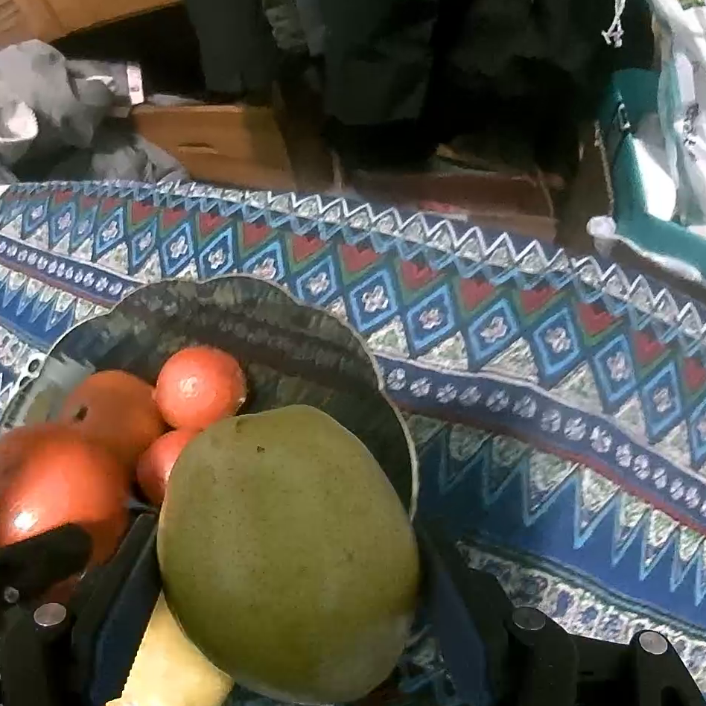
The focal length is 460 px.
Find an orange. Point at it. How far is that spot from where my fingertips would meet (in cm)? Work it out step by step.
Where the fingertips would meet: pixel (292, 537), depth ≈ 12.9 cm
Orange: pixel (202, 380), depth ≈ 22.2 cm
Ahead = object depth − fingertip depth = 22.2 − 12.9 = 9.3 cm
Right of the fingertips ≈ -4.3 cm
Down from the fingertips ≈ -5.1 cm
Distance = √(ahead² + right² + down²) = √(9.3² + (-4.3)² + (-5.1)²) = 11.4 cm
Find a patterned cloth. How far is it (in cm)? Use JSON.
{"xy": [636, 464], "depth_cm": 17.3}
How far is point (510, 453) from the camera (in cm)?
18.6
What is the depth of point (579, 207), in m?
0.39
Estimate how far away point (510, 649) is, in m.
0.07
